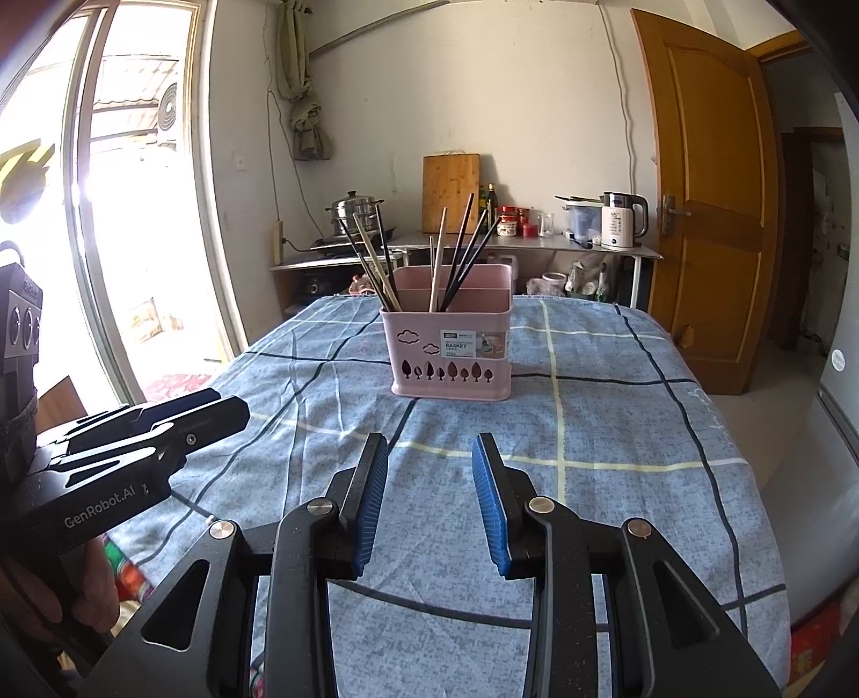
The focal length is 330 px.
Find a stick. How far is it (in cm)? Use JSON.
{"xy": [395, 299], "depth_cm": 37.1}
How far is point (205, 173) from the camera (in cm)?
106.7
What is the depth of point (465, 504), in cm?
25.4
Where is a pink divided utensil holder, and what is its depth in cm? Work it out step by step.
Location: (460, 345)
Edges: (385, 332), (508, 332)
Apparent size = 508 - 385 = 123 px
Actual size: about 13.8 cm
Depth = focal length * actual size / apparent size = 330 * 13.8 / 123 = 37.0 cm
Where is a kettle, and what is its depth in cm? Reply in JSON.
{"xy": [618, 214], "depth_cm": 103.8}
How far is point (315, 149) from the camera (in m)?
1.556
